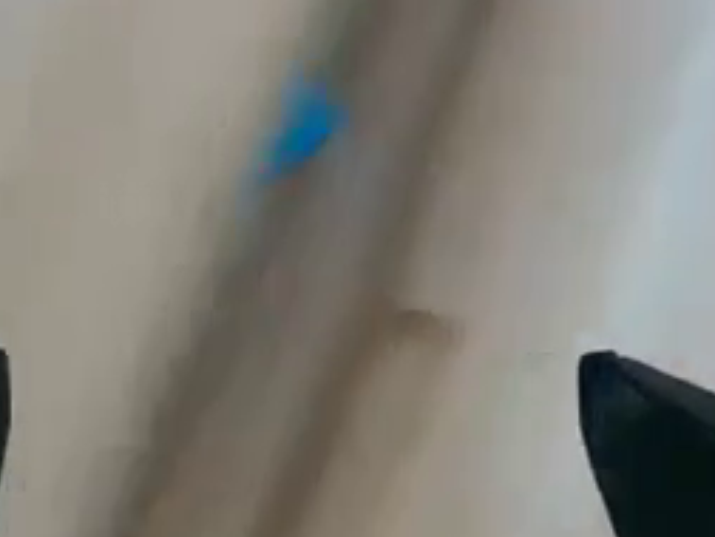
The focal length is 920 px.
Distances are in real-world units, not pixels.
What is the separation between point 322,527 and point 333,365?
0.161 feet

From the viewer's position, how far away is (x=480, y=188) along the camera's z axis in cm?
29.6

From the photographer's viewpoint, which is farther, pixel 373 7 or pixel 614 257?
pixel 373 7

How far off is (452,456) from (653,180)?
0.10 metres

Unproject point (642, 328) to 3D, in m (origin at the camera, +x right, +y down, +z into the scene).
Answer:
(0.078, 0.016, 0.271)

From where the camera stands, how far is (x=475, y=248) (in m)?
0.29

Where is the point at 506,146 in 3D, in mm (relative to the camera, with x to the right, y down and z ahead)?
(45, -39, 298)

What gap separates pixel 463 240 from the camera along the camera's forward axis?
0.29 meters

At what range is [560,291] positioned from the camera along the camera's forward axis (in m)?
0.28

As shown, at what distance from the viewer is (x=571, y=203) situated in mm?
287

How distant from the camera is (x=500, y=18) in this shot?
1.020 ft

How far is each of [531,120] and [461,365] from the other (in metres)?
0.08

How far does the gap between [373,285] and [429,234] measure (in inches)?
0.95

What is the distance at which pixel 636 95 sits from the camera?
0.29 m

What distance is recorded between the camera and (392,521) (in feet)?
0.90

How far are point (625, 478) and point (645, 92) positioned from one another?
21.3 cm

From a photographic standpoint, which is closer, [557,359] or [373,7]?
[557,359]

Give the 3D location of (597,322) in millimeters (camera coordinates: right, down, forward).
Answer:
(67, 15, 275)

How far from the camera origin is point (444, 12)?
318 millimetres

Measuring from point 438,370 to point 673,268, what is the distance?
7.2cm
